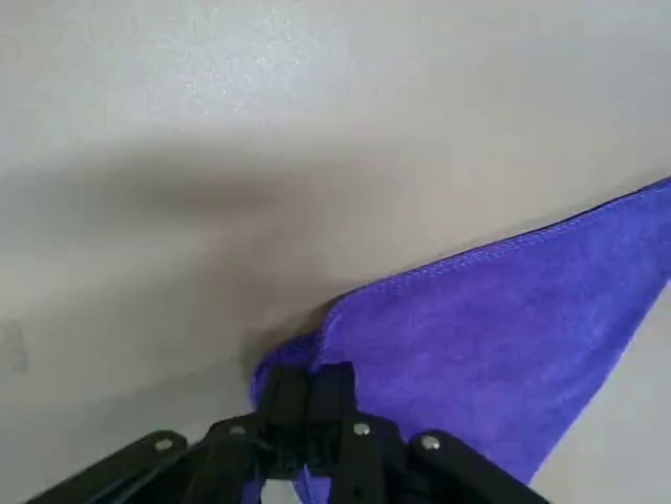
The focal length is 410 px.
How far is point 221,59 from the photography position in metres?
0.149

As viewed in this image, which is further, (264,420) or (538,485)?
(538,485)

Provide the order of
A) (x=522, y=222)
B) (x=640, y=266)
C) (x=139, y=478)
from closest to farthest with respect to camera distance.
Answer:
(x=139, y=478) < (x=522, y=222) < (x=640, y=266)

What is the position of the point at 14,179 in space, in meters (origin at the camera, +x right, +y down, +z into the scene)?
(-0.117, -0.028, 0.145)

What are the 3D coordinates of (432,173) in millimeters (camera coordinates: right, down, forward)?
(42, -37, 181)

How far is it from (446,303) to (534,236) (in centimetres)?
5.5

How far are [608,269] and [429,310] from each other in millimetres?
104

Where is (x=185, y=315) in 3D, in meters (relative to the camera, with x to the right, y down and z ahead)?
(-0.066, 0.025, 0.174)

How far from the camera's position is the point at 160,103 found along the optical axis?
14.9cm

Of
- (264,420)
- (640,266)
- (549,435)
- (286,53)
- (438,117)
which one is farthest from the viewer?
(549,435)

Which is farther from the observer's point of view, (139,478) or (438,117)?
(438,117)

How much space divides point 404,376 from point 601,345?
122mm

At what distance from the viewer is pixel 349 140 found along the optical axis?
169 mm

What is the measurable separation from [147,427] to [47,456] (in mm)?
42

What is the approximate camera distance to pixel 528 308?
0.210 metres

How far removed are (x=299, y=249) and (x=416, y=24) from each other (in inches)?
4.06

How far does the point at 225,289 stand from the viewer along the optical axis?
17.5 cm

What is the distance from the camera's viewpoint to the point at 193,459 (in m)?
0.092

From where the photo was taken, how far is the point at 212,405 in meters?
0.189

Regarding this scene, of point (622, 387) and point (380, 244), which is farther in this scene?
point (622, 387)

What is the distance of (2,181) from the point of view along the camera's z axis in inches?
5.67

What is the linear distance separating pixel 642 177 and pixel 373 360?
168 mm

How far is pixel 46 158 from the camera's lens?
0.476 ft
